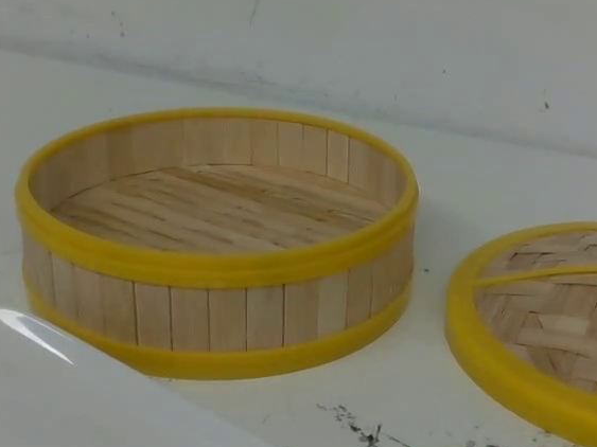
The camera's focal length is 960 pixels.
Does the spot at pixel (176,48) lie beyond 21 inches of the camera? Yes
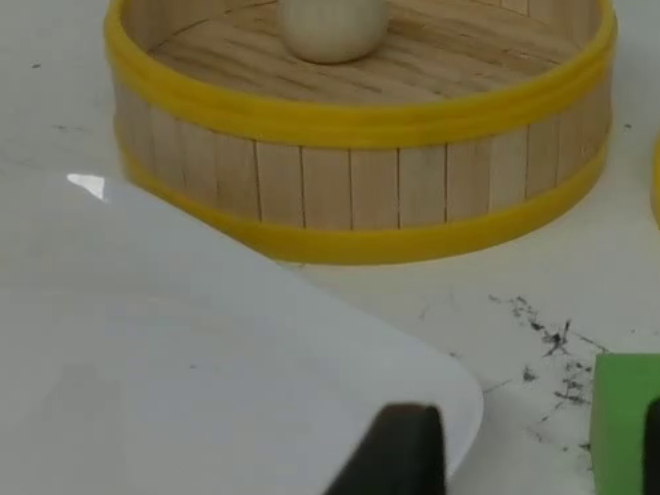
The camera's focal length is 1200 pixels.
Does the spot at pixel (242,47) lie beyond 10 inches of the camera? Yes
